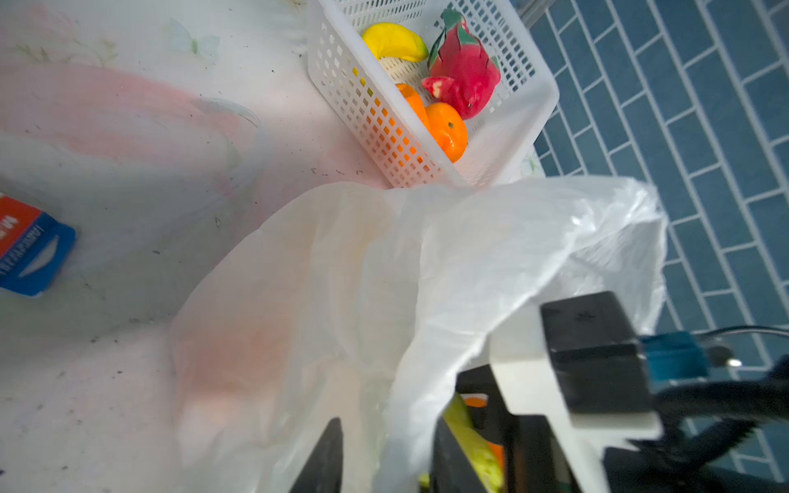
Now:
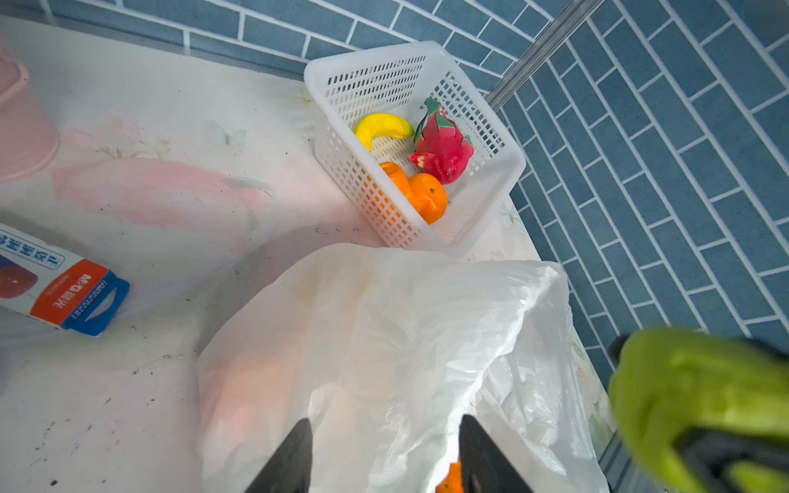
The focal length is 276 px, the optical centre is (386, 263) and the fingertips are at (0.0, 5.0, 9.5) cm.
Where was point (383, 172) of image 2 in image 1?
[398, 93]
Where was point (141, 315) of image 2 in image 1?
[97, 270]
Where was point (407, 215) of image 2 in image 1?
[426, 149]
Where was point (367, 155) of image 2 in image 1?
[378, 70]
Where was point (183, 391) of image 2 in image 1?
[157, 361]
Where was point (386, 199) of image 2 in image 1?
[399, 130]
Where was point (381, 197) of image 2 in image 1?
[392, 128]
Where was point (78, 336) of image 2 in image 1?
[12, 296]
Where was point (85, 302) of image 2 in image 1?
[13, 253]
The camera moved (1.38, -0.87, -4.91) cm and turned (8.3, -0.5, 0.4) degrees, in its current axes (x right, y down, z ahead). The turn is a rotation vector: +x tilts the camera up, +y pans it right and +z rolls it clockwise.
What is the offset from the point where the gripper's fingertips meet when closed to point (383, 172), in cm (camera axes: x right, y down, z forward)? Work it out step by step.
Same point in image 1: (398, 93)
Lens distortion: small
Without the rotation = (398, 93) rotated by (-8.3, 0.5, -0.4) degrees = (398, 144)
Parallax in y = 144 − 172 = -28 px
Pixels from centre = 144 − 263 = -119 px
Depth = (focal length × move down − pixels from centre × move ahead) ÷ parallax = (276 × (-0.87) − (-119) × (-4.91)) ÷ (-28) = (-240.12 − 584.29) ÷ (-28) = -824.41 ÷ (-28) = 29.4 cm
Right of the camera ≈ -0.3 cm
Down from the camera ≈ -9.1 cm
Offset = (right, down, depth) − fingertips = (-0.3, -9.1, 29.4) − (0.0, 5.0, 9.5) = (-0.3, -14.1, 19.9) cm
If I closed now, would that point be between the fingertips? no
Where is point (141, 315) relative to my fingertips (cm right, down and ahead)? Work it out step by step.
Same point in image 1: (97, 270)
Lens distortion: small
Without the rotation = (97, 270) rotated by (-8.3, 0.5, -0.4) degrees = (98, 312)
Parallax in x = 98 − 141 = -43 px
Pixels from centre = 98 − 386 = -288 px
Depth = (focal length × move right − pixels from centre × move ahead) ÷ parallax = (276 × 1.38 − (-288) × (-4.91)) ÷ (-43) = (380.88 − 1414.08) ÷ (-43) = -1033.2 ÷ (-43) = 24.0 cm
Right of the camera ≈ -21.2 cm
Down from the camera ≈ 4.1 cm
Offset = (right, down, depth) − fingertips = (-21.2, 4.1, 24.0) − (0.0, 5.0, 9.5) = (-21.2, -0.9, 14.5) cm
If I closed now, would that point be between the fingertips? no
